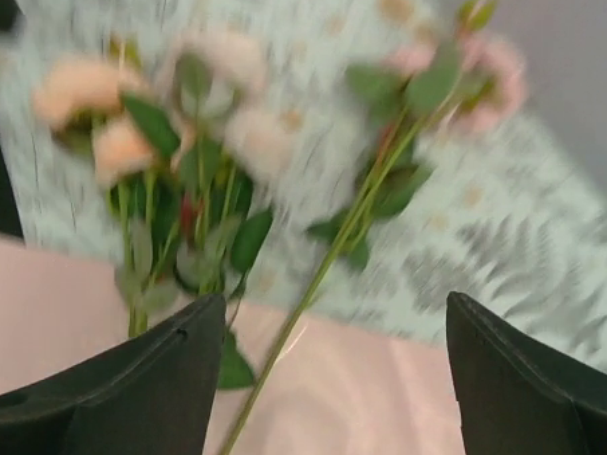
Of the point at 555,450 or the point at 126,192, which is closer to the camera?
the point at 555,450

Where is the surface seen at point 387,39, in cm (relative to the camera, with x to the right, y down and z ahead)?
(7.8, -17.2, 48.2)

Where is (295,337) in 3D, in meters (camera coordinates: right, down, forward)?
(-0.005, 0.079, 0.378)

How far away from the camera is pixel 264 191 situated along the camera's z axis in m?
0.41

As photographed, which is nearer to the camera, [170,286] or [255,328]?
[170,286]

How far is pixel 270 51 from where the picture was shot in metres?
0.45

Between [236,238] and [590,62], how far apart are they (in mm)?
333

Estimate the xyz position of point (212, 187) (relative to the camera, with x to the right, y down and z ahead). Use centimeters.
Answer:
(-6.1, -2.7, 36.4)

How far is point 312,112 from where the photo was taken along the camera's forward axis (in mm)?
442

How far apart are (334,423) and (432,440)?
75mm

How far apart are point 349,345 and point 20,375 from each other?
216 mm

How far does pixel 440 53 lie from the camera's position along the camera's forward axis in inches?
16.54

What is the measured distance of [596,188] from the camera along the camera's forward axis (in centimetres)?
48.7

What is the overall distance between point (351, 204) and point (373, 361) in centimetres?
12.4

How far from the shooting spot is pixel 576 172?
0.48 m

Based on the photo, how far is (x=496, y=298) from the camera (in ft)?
1.39

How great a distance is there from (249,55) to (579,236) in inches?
12.87

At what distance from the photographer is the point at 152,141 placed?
34.5 cm

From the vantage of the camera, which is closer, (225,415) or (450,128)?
(225,415)

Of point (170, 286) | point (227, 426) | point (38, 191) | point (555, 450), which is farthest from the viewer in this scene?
point (38, 191)

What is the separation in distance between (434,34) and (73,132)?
331 mm

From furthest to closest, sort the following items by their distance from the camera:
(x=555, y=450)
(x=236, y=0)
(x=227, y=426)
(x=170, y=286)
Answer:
(x=236, y=0), (x=227, y=426), (x=170, y=286), (x=555, y=450)

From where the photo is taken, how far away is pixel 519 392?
0.280 feet
